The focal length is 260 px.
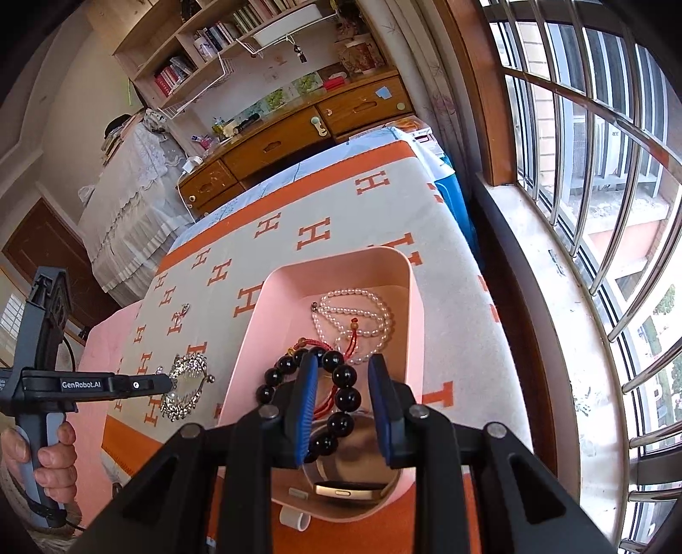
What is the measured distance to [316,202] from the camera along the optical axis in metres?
0.364

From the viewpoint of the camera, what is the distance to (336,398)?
0.142 meters

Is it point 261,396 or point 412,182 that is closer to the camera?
point 261,396

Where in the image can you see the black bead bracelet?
(345, 399)

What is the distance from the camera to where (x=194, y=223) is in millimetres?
1300

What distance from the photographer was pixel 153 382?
17.7 cm

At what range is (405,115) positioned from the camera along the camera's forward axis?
0.796m

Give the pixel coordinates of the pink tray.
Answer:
(273,298)

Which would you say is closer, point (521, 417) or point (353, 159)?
point (521, 417)

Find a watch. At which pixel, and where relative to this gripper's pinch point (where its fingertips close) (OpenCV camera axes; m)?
(345, 490), offset (0.001, 0.073, -0.014)

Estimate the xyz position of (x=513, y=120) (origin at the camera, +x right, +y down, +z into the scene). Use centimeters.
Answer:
(49.2, -49.5, 49.9)

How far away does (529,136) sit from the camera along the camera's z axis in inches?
20.36

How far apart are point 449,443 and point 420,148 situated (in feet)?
1.903

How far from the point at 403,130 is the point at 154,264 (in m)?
1.630

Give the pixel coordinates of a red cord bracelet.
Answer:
[354,337]

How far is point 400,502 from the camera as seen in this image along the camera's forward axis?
120 mm

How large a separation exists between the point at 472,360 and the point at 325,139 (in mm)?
1012

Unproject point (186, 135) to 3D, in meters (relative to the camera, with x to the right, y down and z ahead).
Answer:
(-0.909, -0.925, 1.116)

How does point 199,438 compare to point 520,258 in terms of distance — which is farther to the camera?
point 520,258

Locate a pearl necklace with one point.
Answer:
(345,310)

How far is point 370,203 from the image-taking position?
302 mm

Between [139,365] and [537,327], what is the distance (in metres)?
0.883
